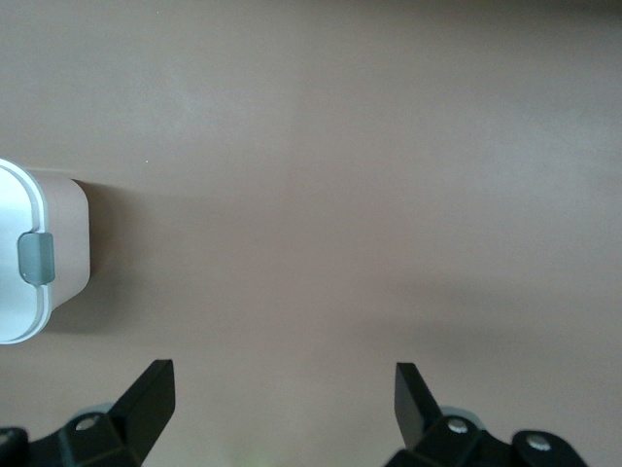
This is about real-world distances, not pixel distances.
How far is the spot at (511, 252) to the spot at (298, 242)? 340 millimetres
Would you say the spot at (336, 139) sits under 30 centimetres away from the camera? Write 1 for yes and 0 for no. 0
